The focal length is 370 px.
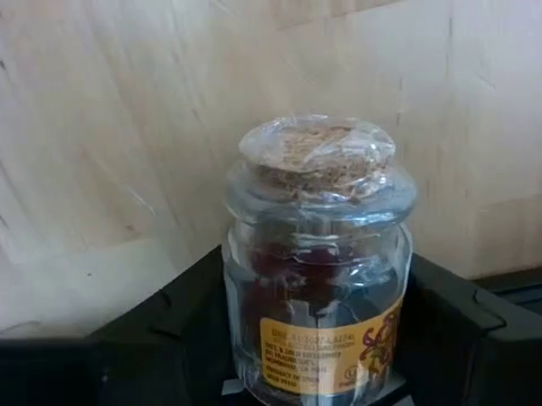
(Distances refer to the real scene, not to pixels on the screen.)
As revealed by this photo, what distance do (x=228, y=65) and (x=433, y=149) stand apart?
0.173ft

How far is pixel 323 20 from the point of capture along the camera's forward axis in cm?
7.6

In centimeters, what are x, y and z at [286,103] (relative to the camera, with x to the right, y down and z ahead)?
(0.4, -2.3, 8.4)

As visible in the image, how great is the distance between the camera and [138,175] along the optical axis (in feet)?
0.302

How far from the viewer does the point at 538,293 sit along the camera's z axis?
10.2cm

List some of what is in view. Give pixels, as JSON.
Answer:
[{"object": "cork-stoppered glass jar", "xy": [317, 271]}]

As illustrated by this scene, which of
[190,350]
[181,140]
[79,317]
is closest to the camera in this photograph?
[190,350]

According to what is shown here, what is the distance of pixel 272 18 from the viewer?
0.075m

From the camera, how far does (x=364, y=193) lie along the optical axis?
0.069m

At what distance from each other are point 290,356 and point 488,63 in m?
0.076

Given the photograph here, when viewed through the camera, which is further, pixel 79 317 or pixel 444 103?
pixel 79 317

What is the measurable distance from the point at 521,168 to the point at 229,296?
79 mm

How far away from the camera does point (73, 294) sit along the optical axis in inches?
4.34

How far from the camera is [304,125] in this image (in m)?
0.079

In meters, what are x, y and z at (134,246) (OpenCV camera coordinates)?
(-0.037, 0.012, 0.102)

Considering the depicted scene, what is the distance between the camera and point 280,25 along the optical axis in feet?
0.249

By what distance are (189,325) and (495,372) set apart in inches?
2.07

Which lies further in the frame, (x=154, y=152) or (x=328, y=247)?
(x=154, y=152)
